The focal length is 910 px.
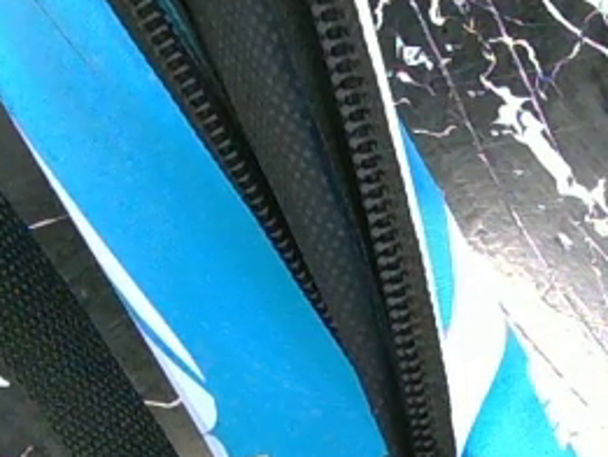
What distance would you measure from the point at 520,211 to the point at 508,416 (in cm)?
13.8

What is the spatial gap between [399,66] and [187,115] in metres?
0.159

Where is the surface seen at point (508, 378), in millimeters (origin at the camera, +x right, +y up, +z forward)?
(36, -26, 155)

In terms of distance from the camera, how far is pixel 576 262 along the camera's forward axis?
0.280m

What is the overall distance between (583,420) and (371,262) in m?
0.177

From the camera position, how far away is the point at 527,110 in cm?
28.4

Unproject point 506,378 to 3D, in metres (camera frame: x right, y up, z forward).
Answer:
(0.035, -0.026, 0.154)

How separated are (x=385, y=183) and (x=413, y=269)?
0.040ft

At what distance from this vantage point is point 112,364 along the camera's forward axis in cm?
28.2

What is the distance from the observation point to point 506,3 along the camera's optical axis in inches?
11.31

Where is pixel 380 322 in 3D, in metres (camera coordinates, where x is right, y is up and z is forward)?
(0.011, -0.013, 0.128)

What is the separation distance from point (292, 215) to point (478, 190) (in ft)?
0.530

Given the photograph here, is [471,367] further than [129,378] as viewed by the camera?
No

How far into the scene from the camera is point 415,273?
125 millimetres

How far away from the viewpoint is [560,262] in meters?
0.280

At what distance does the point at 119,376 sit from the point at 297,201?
0.551 ft

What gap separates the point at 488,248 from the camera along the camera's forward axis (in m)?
0.281

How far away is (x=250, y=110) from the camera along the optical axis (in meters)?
0.130

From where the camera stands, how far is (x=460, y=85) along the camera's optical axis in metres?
0.287
